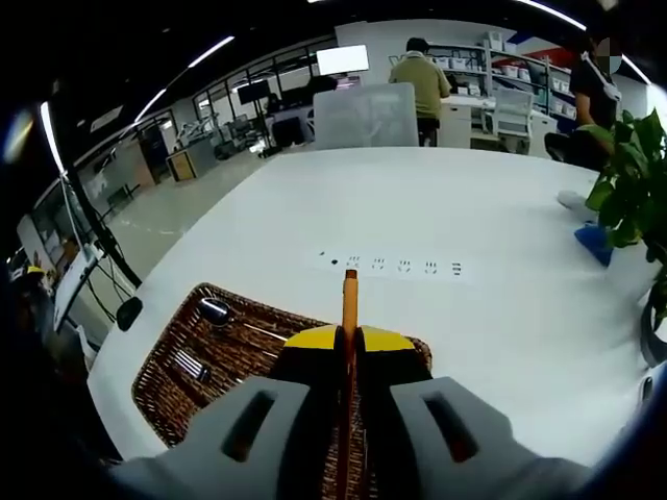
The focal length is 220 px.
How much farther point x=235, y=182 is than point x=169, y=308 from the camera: 275.0 cm.
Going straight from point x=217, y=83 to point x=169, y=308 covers 667.3 cm.
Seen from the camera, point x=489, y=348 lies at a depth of 19.9 cm.
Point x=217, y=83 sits 431.4 cm from the camera.
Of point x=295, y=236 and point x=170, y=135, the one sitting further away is point x=170, y=135.
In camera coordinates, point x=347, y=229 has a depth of 43.2 cm.
